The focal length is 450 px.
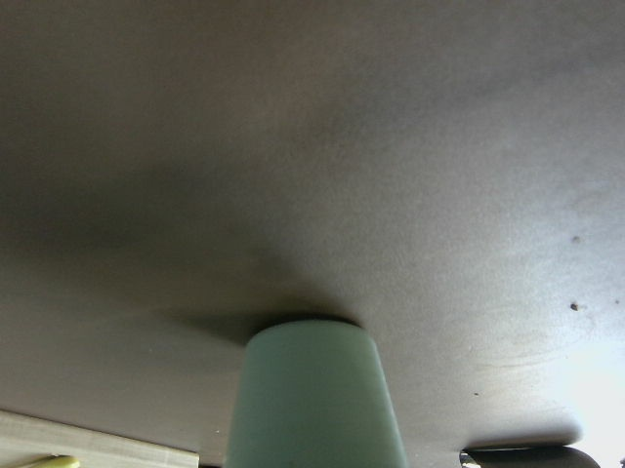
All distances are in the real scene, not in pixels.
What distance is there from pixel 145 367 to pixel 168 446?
0.22 metres

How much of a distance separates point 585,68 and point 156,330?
17.0 cm

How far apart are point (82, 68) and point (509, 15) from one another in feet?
0.26

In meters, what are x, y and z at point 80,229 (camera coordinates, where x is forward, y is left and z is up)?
(0.127, 0.066, 0.001)

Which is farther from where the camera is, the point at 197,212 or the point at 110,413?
the point at 110,413

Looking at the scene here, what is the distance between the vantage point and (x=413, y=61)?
0.282 feet

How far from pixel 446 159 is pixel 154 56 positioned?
6.8cm

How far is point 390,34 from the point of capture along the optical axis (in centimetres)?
8.1

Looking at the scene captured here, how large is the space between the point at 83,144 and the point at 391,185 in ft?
0.24

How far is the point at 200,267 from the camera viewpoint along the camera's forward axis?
0.482 ft

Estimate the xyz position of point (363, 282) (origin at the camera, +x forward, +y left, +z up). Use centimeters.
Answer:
(15.9, -1.8, -1.8)

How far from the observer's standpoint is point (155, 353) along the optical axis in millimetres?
210

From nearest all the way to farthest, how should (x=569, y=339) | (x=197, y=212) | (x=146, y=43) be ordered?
(x=146, y=43), (x=197, y=212), (x=569, y=339)

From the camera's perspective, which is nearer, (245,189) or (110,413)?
(245,189)

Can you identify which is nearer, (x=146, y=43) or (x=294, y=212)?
(x=146, y=43)

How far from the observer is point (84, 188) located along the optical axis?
11.3 cm

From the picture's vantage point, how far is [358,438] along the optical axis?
14.6cm

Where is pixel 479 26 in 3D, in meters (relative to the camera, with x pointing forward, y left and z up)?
(0.080, -0.030, 0.037)

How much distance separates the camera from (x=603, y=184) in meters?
0.12

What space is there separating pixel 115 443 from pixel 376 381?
28.1 centimetres

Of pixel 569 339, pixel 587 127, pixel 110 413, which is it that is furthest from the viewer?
pixel 110 413

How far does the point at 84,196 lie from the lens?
0.12 meters

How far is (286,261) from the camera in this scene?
5.74 inches
